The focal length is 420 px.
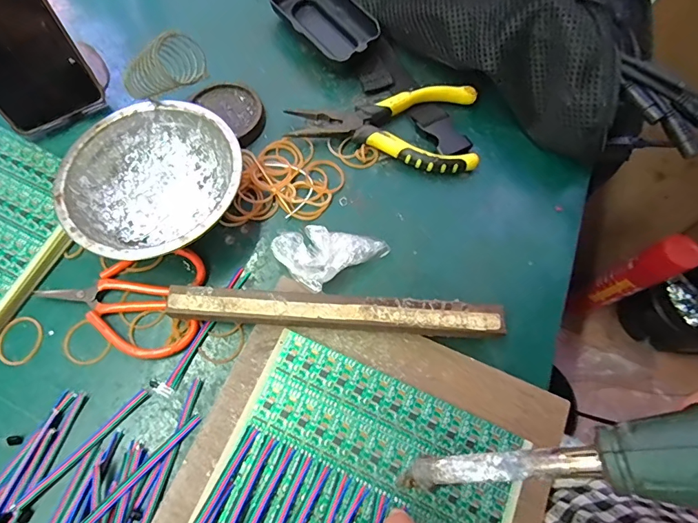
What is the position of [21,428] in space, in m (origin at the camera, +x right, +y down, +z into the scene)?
(-0.212, 0.108, 0.252)

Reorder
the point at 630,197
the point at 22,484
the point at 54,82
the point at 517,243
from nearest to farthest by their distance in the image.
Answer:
the point at 22,484 → the point at 517,243 → the point at 54,82 → the point at 630,197

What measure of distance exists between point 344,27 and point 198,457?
0.37 m

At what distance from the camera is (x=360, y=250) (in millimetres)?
298

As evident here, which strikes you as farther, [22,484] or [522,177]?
[522,177]

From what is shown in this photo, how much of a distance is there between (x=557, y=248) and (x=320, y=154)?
0.640ft

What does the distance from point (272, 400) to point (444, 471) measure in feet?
0.35

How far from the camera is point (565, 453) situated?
0.20 metres

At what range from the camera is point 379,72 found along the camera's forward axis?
37.4 cm

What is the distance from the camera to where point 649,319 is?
38.22 inches

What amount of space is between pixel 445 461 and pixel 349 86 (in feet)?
0.99

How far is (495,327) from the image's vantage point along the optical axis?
0.28m

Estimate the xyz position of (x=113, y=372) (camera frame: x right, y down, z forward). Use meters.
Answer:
(-0.160, 0.075, 0.270)

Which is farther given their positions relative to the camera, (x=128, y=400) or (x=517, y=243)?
(x=517, y=243)

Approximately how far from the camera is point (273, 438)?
254mm

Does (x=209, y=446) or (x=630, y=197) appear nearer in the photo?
(x=209, y=446)

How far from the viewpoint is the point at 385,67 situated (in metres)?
0.38

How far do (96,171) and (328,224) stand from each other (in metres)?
0.18

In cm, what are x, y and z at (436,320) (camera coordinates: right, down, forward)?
(5.4, 3.7, 27.5)

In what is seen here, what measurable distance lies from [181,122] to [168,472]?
246mm

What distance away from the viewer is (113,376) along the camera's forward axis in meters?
0.27

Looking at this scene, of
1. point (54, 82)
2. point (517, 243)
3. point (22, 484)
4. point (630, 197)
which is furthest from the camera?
point (630, 197)

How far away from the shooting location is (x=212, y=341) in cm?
28.3
